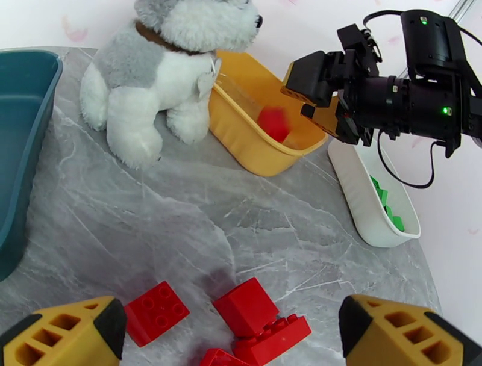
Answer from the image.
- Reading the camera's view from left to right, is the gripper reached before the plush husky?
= no
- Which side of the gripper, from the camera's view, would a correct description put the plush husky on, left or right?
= left
